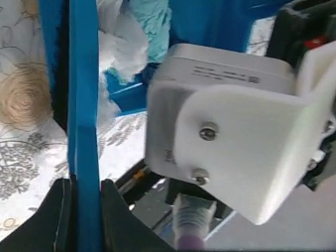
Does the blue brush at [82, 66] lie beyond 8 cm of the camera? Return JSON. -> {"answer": true}
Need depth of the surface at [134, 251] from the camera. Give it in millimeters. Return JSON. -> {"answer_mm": 83}
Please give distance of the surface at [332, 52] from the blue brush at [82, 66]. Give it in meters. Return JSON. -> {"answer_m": 0.079}
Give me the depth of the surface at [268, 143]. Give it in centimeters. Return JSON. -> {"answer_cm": 12.7}
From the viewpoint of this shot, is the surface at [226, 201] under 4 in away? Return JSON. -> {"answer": false}
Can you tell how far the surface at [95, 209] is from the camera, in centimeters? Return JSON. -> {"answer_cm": 11.7}
